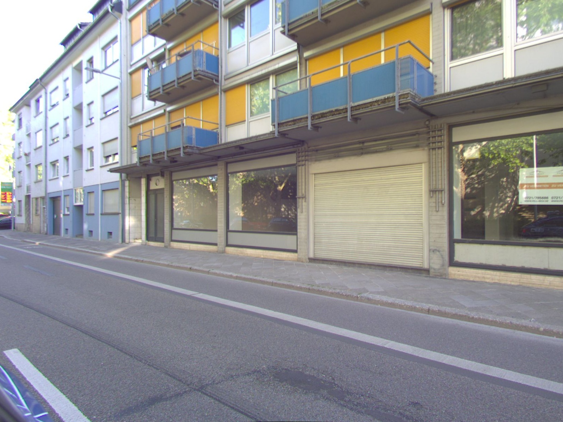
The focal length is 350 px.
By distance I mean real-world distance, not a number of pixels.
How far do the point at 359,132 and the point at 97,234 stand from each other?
18.4 m

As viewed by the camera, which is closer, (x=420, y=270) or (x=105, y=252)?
(x=420, y=270)

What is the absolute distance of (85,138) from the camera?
23.2 meters

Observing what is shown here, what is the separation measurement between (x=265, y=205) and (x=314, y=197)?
10.0m

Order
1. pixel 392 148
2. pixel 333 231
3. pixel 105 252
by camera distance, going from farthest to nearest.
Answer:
pixel 105 252 → pixel 333 231 → pixel 392 148

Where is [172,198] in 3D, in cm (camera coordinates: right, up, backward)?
(-488, 53, -1585)

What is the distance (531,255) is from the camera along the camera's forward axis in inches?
263

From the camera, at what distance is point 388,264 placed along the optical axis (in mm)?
8659

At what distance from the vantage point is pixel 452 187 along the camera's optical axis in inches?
303

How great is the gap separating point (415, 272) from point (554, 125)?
3948mm

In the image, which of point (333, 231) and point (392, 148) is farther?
point (333, 231)

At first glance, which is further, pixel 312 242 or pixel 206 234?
pixel 206 234

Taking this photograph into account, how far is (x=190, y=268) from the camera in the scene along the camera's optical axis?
10.5 meters

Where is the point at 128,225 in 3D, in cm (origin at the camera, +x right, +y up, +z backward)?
(-803, -74, -1865)

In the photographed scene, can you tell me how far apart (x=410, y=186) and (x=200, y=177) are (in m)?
8.79

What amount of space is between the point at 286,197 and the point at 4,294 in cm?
1581

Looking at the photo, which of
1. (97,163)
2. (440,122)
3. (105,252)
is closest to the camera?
(440,122)

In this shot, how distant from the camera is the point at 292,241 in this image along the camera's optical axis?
35.9ft

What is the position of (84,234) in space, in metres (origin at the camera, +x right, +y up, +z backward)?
(-12.76, -1.46, -23.21)

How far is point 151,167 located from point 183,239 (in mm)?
3629

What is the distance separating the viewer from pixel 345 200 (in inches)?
377

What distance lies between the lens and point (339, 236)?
32.0 feet

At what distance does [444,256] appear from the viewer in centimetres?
774
